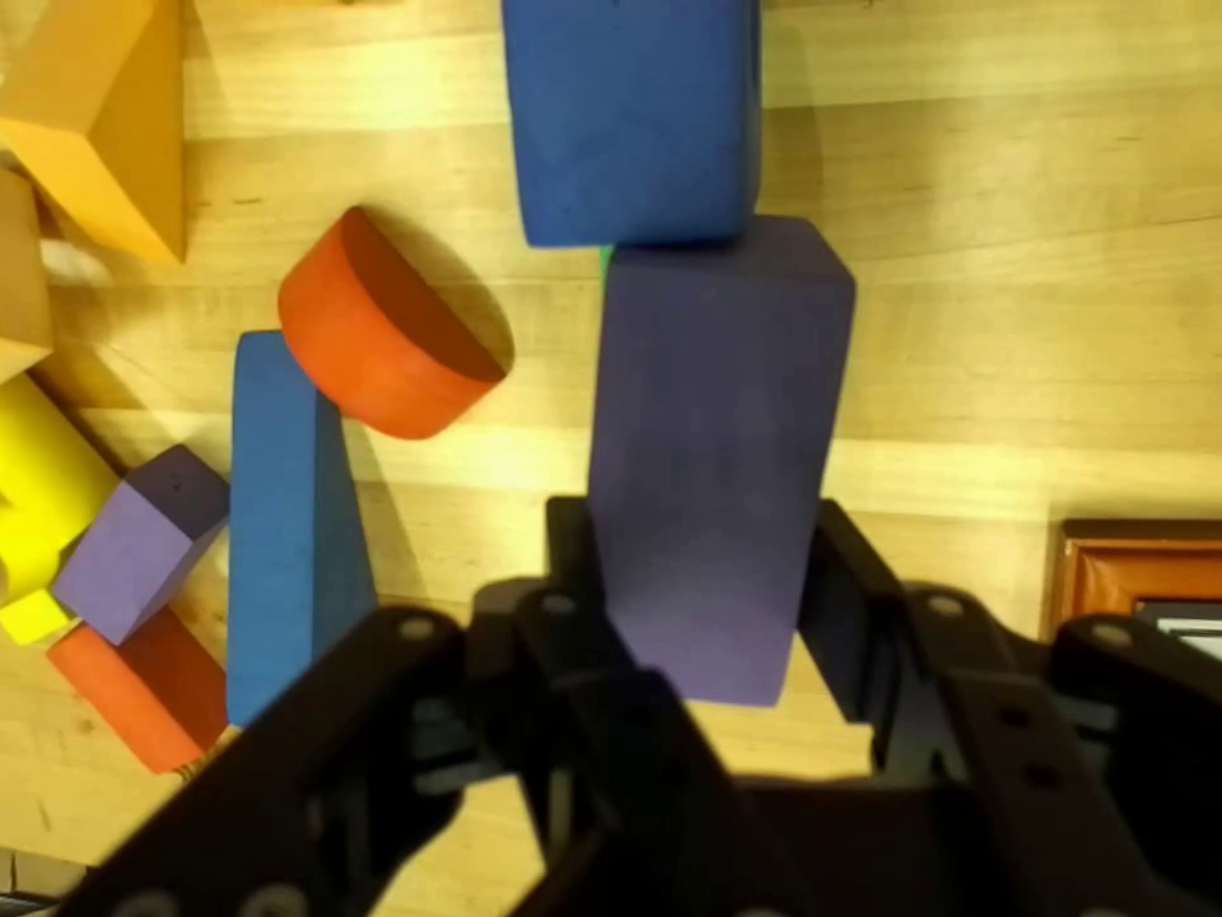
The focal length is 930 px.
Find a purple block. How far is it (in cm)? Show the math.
Pixel: (728, 313)
Endpoints: (593, 443), (822, 466)
Apparent size = sqrt((822 - 593)**2 + (466 - 443)**2) = 230 px
Real size ~ 3.5 cm
Depth = focal length * real size / apparent size = 930 * 3.5 / 230 = 14.2 cm
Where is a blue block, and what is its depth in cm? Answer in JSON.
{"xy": [633, 74], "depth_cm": 14.0}
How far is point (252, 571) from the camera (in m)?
0.347
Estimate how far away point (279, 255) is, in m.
0.339
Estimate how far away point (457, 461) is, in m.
0.355
